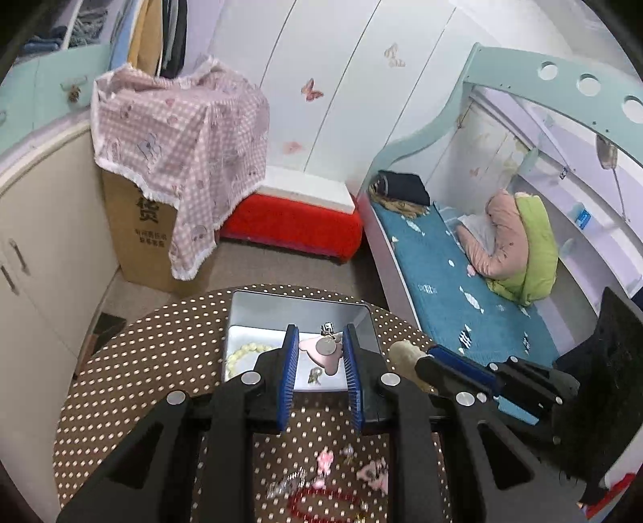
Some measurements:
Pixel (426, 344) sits thirty-five centimetres from the camera.
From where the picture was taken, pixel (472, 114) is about one hundred seventeen centimetres away.
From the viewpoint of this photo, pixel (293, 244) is one hundred forty centimetres away.
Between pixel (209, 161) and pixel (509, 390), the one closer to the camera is pixel (509, 390).
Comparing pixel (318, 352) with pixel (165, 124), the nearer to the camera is pixel (318, 352).
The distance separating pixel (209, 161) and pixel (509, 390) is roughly eighty centimetres.
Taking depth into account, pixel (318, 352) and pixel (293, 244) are one hundred thirty centimetres apart.
